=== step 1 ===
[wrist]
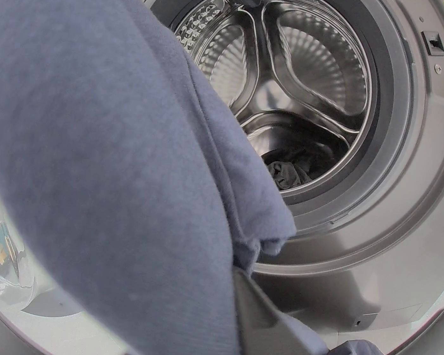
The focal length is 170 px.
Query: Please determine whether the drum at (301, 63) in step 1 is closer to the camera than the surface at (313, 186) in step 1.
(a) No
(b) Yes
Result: a
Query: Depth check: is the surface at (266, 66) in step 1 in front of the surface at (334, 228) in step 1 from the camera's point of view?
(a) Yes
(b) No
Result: b
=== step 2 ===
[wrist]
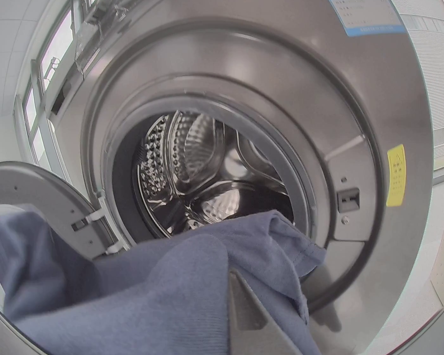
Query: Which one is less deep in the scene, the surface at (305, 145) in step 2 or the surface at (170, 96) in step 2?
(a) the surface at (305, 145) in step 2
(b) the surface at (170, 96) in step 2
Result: a
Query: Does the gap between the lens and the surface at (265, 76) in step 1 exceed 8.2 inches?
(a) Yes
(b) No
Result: a
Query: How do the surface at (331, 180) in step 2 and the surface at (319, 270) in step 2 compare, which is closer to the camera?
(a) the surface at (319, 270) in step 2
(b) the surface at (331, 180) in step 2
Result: b
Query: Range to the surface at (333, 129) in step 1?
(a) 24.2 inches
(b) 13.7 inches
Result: b
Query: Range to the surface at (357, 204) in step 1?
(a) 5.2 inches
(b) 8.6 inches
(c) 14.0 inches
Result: a
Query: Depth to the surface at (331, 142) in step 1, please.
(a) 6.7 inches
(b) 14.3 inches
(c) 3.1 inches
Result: b
